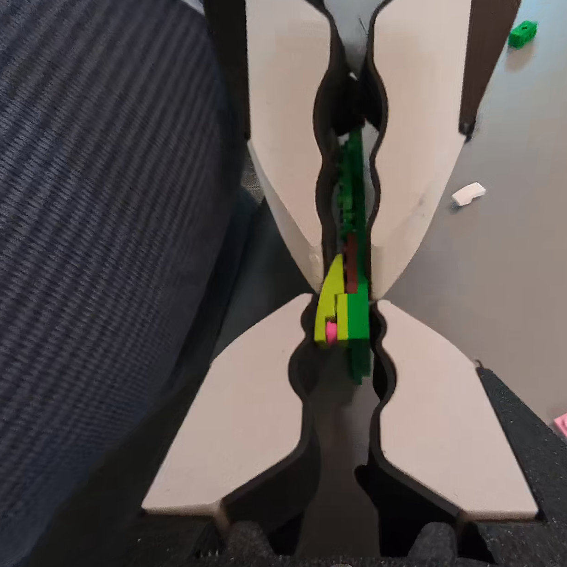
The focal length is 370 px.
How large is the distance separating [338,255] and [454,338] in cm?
7.5

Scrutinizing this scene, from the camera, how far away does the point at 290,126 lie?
12.3 centimetres

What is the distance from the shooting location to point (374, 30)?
11.3 centimetres

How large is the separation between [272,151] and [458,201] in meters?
0.122

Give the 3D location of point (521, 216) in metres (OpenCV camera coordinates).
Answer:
(0.126, -0.034, 0.181)

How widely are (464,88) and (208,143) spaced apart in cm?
10.4

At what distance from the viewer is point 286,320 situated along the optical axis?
0.111 metres

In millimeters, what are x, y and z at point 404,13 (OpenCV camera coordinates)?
(36, -74, 110)

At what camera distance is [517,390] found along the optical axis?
135 millimetres

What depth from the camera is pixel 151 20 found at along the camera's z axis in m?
0.159

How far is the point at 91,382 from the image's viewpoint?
4.83 inches

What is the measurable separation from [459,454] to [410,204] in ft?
0.244

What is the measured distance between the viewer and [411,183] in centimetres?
11.1

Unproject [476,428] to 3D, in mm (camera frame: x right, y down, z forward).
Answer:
(41, 30, 68)

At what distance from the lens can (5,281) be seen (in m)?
0.117

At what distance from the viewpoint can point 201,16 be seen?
0.174 meters
